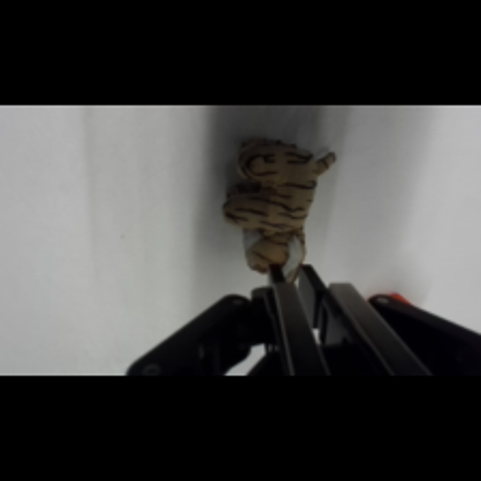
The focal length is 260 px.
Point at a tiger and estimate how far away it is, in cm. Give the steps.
Pixel: (273, 198)
Endpoints: (253, 267), (291, 144)
Apparent size = √((291 - 253)² + (267 - 144)²) = 129 px
Real size ≈ 11.2 cm
Depth = focal length · real size / apparent size = 260 · 11.2 / 129 = 22.6 cm
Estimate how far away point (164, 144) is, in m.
0.263
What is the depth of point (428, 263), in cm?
31.8
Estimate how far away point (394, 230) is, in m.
0.304
